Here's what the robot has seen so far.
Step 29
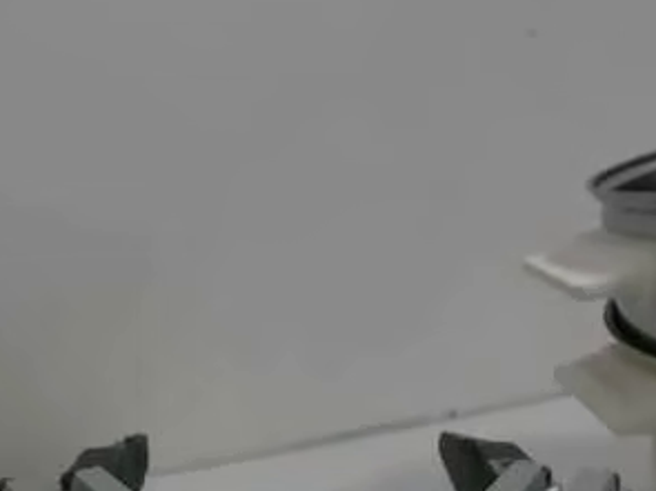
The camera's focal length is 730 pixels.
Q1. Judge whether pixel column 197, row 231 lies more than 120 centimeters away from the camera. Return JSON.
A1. {"estimate": false}

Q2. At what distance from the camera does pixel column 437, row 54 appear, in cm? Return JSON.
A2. {"estimate_cm": 65.4}

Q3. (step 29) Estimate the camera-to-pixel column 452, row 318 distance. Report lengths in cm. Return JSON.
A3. {"estimate_cm": 68.6}

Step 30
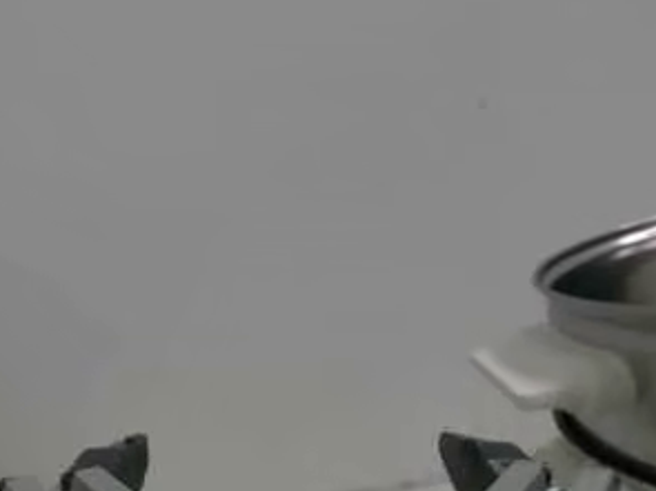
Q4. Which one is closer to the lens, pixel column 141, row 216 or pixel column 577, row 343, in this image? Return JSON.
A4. {"estimate": "pixel column 577, row 343"}

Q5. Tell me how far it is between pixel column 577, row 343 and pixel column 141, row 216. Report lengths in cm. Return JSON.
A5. {"estimate_cm": 43.5}

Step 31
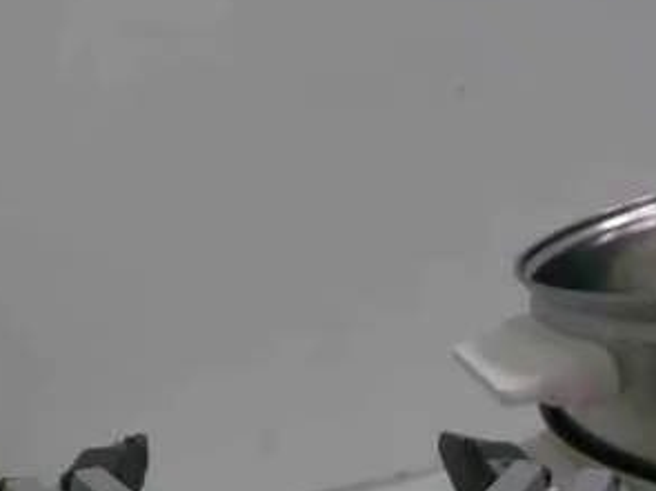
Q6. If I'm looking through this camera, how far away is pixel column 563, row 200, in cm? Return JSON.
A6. {"estimate_cm": 66.0}

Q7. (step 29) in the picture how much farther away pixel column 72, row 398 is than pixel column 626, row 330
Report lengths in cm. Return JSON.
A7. {"estimate_cm": 33.7}

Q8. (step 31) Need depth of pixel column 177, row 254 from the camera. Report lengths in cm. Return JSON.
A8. {"estimate_cm": 64.7}

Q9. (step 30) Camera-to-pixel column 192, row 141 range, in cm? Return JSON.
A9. {"estimate_cm": 64.7}

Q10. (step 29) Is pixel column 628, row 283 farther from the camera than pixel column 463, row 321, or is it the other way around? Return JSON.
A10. {"estimate": "pixel column 463, row 321"}

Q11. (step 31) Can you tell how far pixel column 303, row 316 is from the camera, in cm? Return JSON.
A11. {"estimate_cm": 65.9}

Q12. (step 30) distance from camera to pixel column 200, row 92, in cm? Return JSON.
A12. {"estimate_cm": 64.4}

